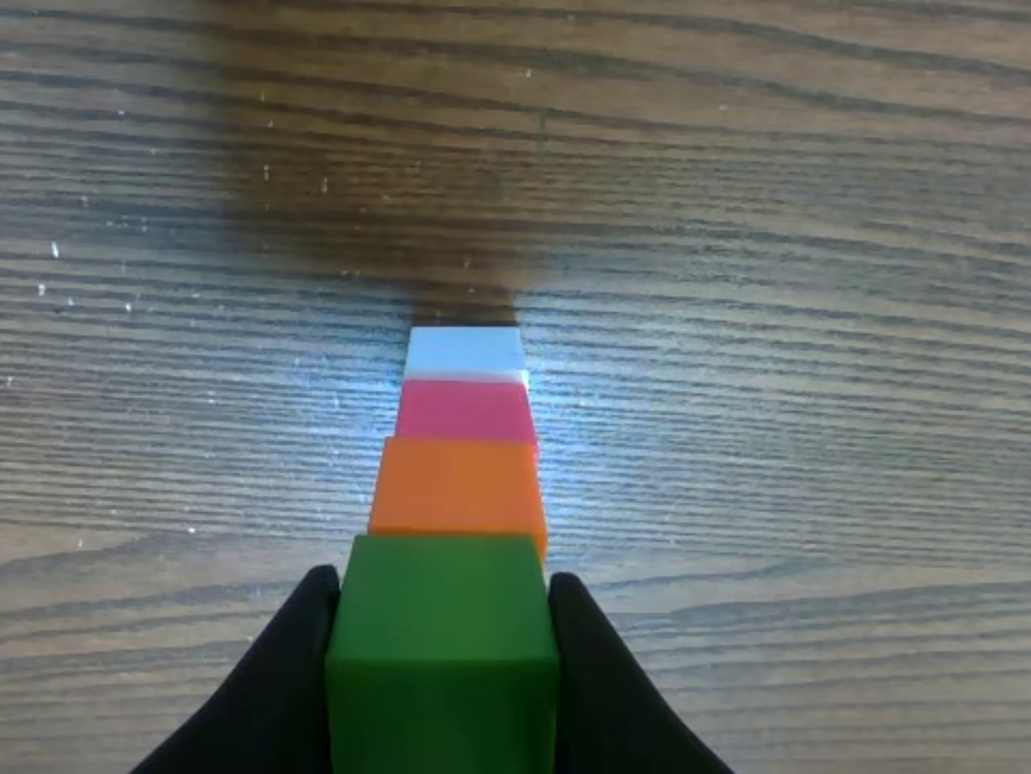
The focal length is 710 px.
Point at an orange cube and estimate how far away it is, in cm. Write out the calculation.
Location: (456, 484)
Edge pixels: (379, 475), (542, 504)
Size in the image = sqrt((542 - 379)**2 + (504 - 475)**2) = 166 px
Real size ~ 2.6 cm
Depth = focal length * real size / size in the image = 710 * 2.6 / 166 = 11.1 cm
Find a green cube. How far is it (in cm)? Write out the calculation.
Location: (441, 658)
Edge pixels: (327, 654), (557, 654)
Size in the image = 557 - 327 = 230 px
Real size ~ 2.6 cm
Depth = focal length * real size / size in the image = 710 * 2.6 / 230 = 8.0 cm
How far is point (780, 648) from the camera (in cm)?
21.0
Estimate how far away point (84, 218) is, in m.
0.159
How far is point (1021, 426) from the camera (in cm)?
17.8
